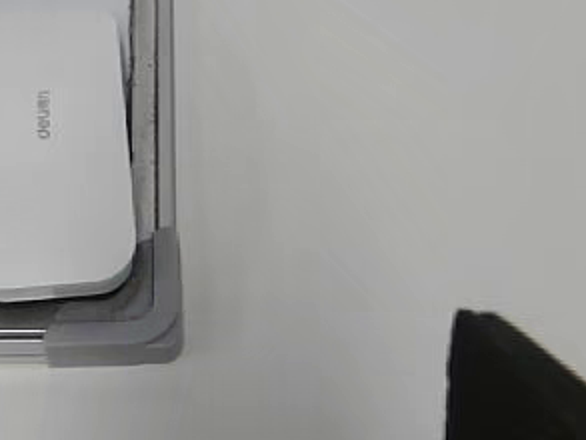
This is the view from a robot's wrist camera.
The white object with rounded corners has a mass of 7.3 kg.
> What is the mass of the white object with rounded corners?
The mass of the white object is 7.3 kg.
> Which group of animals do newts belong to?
Amphibians
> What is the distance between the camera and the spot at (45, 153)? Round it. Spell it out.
Fifteen inches
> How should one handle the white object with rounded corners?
Lift it gently by its edges.
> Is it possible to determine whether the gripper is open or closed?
No, the view does not show enough of the gripper to determine whether it is open or closed.
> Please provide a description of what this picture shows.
The picture shows a pale, smooth surface with part of a white, rounded-corner object within a grey-cornered frame at the left, and a dark shape at the lower right.
